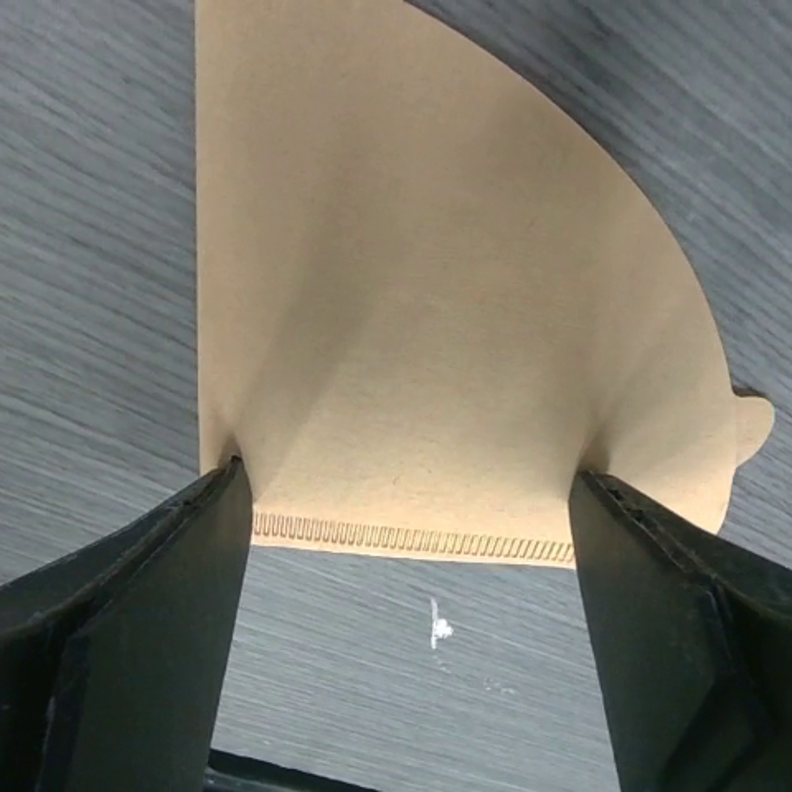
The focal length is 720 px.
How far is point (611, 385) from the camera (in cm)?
13.4
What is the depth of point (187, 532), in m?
0.107
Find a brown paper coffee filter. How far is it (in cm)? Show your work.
Position in the image: (461, 339)
Edges: (198, 282), (697, 282)
Span in the image = 697 - 198 = 499 px
Actual span ≈ 8.4 cm
Depth = focal length × actual span / span in the image = 720 × 8.4 / 499 = 12.1 cm
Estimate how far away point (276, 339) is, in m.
0.127
